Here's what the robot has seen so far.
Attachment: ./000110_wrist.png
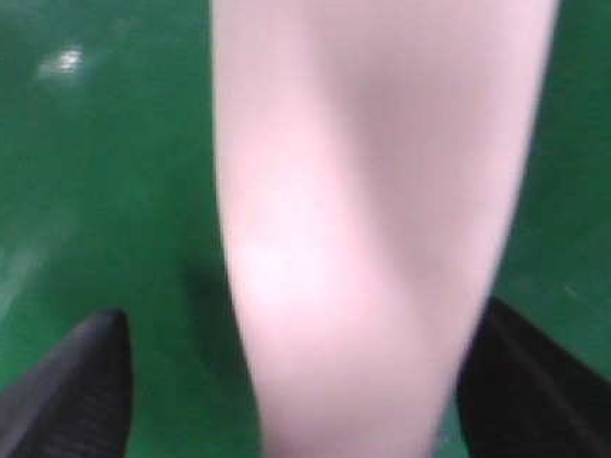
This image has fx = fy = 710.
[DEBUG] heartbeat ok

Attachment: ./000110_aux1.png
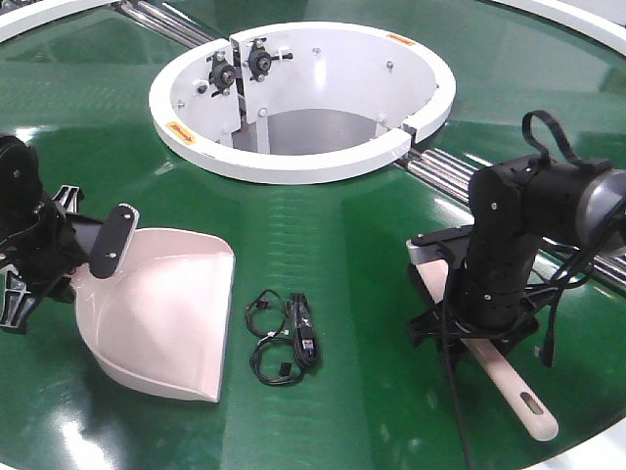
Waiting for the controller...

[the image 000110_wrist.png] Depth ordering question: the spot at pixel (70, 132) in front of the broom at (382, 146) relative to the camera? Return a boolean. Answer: false
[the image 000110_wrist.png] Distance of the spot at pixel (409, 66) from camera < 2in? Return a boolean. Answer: false
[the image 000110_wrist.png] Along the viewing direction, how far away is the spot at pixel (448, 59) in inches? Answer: around 3.3in
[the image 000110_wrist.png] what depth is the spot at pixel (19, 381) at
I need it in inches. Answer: around 3.6in
